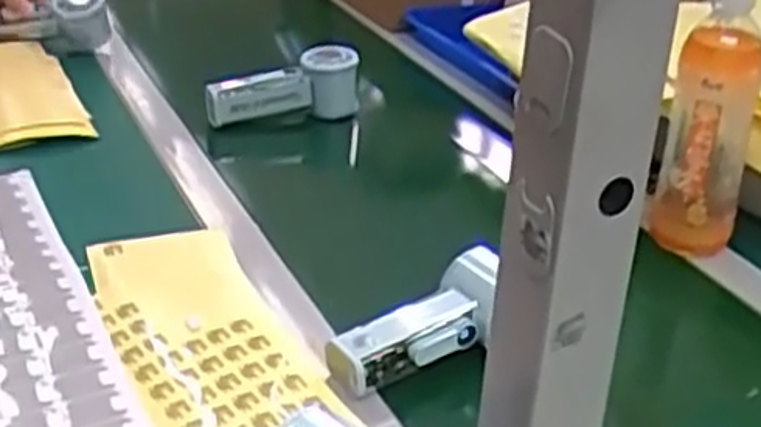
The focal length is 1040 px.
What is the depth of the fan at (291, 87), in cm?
100.2
